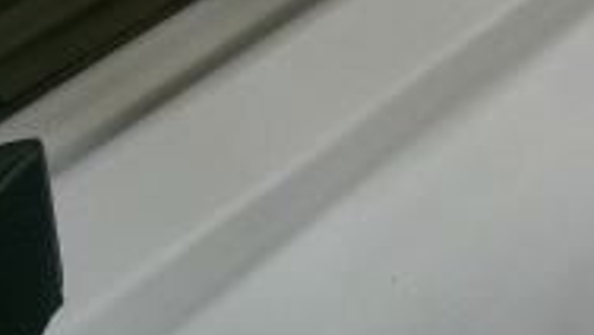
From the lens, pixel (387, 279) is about 15.0 cm away.
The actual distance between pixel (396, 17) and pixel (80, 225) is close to 11.4 cm.
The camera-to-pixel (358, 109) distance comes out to 19.1 cm.
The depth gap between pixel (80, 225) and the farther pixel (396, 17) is 3.5 cm.
